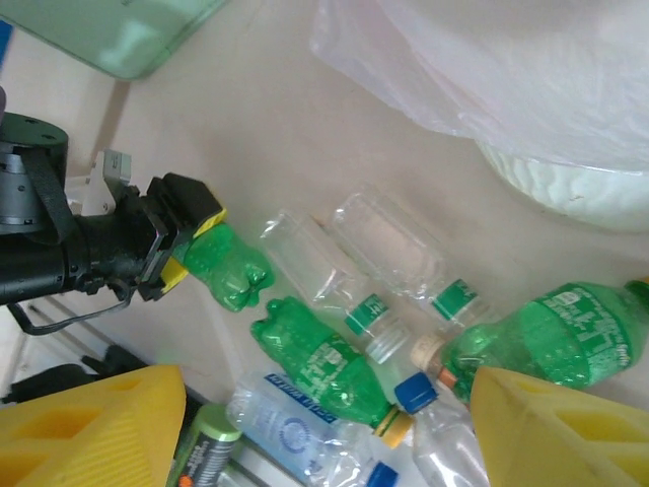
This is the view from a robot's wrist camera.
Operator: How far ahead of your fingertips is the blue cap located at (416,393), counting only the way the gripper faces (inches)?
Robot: 6.3 in
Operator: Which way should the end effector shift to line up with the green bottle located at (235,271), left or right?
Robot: Left
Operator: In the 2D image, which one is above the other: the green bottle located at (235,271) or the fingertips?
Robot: The green bottle located at (235,271)
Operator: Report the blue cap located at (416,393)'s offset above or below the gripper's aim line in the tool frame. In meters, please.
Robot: Down 0.174 m
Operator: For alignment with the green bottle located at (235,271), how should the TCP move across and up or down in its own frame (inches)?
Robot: Left 3.2 in / down 4.4 in
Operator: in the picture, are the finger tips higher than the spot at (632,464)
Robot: Yes
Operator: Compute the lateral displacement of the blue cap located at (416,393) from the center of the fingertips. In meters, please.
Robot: Right 0.071 m
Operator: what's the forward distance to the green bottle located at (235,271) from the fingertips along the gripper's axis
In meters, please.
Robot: 0.241 m
